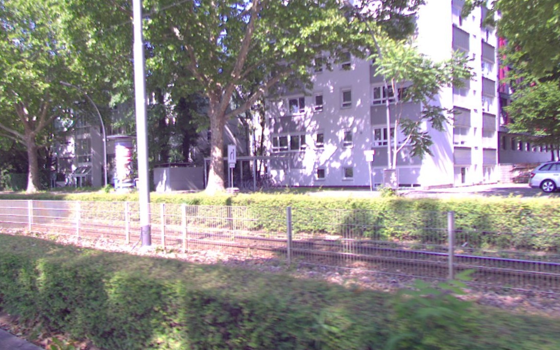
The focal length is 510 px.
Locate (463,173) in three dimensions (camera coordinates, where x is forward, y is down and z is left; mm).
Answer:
(39501, -108, -14061)

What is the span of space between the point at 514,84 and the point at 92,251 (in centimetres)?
3866

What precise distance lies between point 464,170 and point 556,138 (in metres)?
11.1

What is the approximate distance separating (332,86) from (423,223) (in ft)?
97.6

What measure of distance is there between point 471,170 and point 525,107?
6.03m

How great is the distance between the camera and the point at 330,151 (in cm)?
3891

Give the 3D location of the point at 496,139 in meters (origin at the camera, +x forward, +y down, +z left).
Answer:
(45.15, -3.07, -18.91)

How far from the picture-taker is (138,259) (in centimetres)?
927

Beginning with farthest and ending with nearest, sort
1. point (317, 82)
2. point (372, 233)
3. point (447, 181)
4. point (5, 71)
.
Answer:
point (5, 71)
point (317, 82)
point (447, 181)
point (372, 233)

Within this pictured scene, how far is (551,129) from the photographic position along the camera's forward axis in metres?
42.4

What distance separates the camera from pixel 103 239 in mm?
12822

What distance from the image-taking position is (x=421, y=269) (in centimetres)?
748

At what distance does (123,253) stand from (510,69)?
38979 mm

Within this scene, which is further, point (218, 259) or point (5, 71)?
point (5, 71)

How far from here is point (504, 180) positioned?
45.1m

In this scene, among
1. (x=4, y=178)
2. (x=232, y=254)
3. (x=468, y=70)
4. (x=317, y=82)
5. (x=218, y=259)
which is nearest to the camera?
(x=218, y=259)

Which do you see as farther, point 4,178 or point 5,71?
point 4,178

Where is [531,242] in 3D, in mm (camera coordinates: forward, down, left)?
(8532, 1087, -4161)

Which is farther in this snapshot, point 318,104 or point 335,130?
point 318,104

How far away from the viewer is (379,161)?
3605 cm

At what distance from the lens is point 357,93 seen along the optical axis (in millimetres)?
37220

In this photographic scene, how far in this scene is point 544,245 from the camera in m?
8.44

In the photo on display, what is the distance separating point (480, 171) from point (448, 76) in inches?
849
